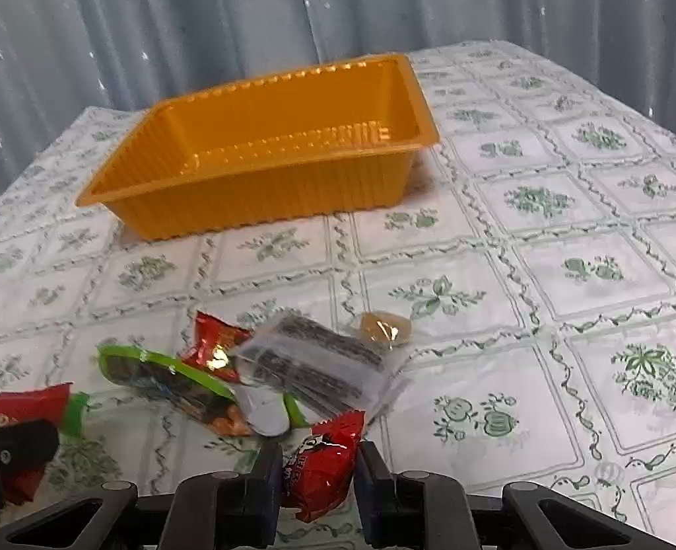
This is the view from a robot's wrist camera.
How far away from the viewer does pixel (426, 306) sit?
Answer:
Looks like 27.6 cm.
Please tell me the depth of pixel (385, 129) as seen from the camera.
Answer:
It's roughly 47.3 cm from the lens.
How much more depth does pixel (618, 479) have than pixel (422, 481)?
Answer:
Pixel (618, 479) is farther by 7.8 cm.
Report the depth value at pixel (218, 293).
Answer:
Approximately 32.1 cm.
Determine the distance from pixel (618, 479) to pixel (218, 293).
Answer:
About 25.9 cm, straight-line.
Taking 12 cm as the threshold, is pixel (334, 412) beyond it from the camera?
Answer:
yes
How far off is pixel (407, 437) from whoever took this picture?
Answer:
Maybe 20.9 cm.
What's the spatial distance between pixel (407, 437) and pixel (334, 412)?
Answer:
Somewhere around 3.5 cm.
